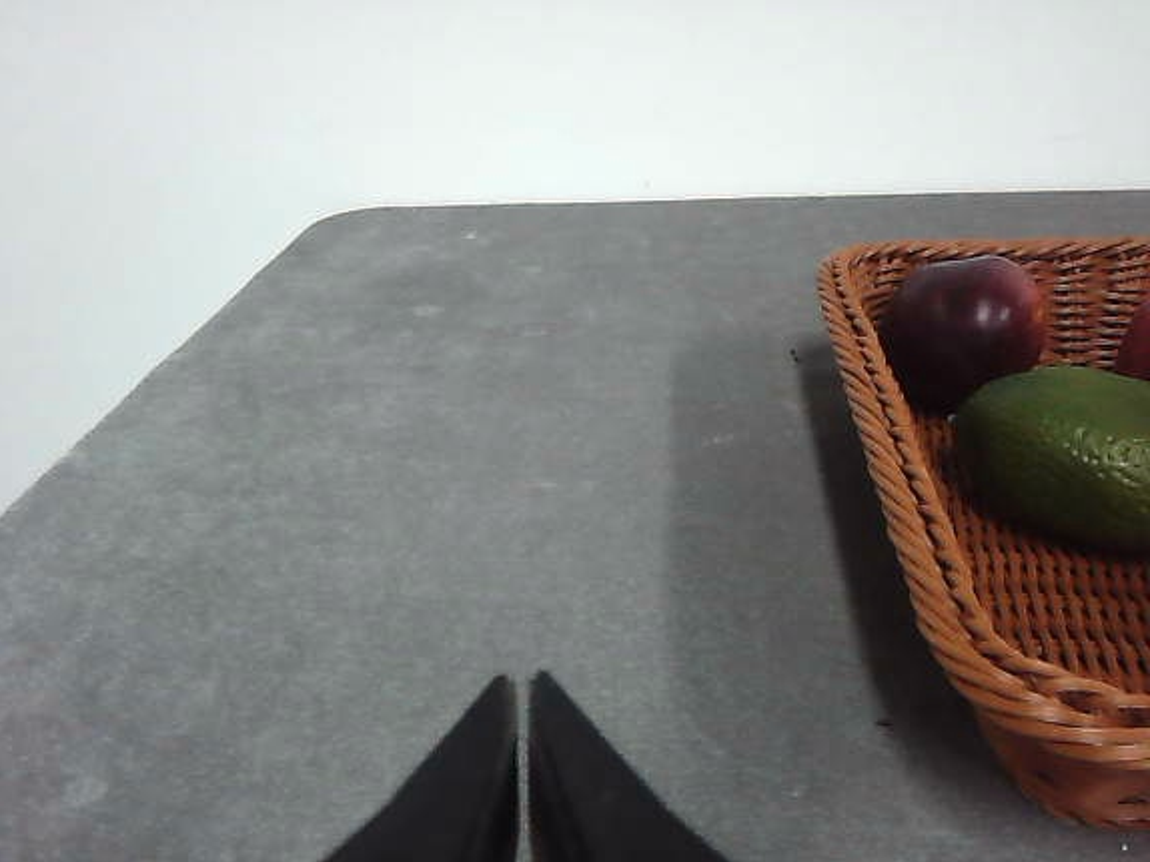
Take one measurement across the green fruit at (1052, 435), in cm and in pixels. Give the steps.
Physical span ≈ 5.5 cm
Opposite edges: (1052, 367), (1052, 532)
Span in the image = 532 - 367 = 165 px
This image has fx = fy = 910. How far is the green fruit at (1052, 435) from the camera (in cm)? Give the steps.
Depth = focal length * physical span / span in the image = 910 * 5.5 / 165 = 30.3 cm
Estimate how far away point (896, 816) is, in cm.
23.4
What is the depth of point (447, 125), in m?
0.689
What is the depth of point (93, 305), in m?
0.792
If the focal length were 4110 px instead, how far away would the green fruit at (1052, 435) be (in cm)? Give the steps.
Depth = focal length * physical span / span in the image = 4110 * 5.5 / 165 = 137.0 cm
